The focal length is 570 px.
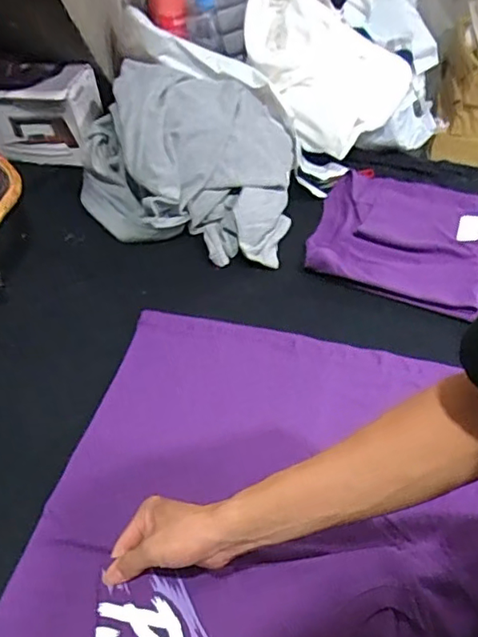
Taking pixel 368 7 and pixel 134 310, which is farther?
pixel 368 7

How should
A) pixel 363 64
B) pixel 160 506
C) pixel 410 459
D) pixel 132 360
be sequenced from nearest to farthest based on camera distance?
1. pixel 410 459
2. pixel 160 506
3. pixel 132 360
4. pixel 363 64

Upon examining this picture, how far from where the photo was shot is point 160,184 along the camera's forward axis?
0.93 meters

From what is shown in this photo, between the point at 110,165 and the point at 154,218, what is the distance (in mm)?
131

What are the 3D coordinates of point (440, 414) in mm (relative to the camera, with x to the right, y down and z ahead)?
(169, 81, 460)

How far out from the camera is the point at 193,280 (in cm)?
90.4

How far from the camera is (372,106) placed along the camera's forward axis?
108.1cm

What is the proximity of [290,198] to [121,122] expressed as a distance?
288mm

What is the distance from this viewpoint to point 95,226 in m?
0.97

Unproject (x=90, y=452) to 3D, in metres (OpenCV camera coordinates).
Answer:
(-0.171, 0.156, 0.647)

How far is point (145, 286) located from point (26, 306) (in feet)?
0.56

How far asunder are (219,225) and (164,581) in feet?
1.91

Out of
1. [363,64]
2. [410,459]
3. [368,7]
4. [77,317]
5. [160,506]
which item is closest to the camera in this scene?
[410,459]

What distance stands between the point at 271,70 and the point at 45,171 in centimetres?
44.1

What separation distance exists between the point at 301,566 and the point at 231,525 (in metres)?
0.12

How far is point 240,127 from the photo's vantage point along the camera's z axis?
3.260 feet

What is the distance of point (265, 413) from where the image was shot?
0.71m

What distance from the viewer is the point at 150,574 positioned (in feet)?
1.68

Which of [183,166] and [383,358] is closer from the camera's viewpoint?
[383,358]

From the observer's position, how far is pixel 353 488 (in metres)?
0.47

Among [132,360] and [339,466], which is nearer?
[339,466]

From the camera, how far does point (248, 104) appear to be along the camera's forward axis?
1.05 meters

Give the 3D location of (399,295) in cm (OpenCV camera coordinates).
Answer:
(24.3, -3.0, 86.6)
